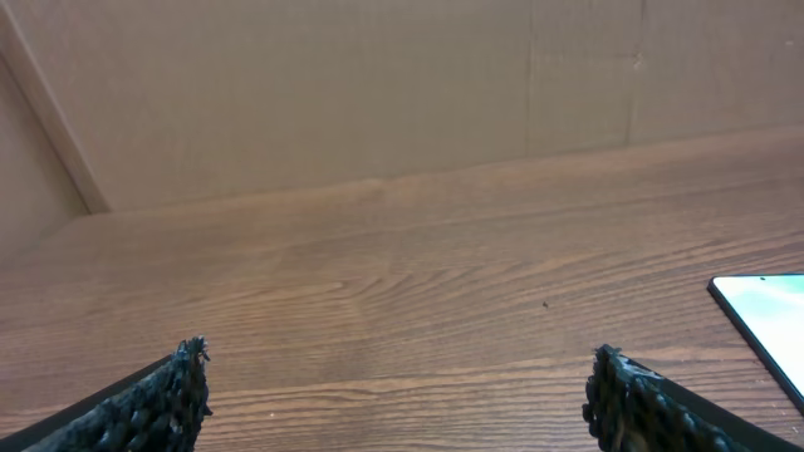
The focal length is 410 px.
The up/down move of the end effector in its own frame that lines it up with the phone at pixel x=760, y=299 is 4in down.
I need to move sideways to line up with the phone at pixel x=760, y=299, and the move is 11in to the right.
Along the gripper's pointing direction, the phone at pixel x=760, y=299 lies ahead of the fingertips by 7in.
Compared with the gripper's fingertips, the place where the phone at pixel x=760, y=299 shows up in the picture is higher.
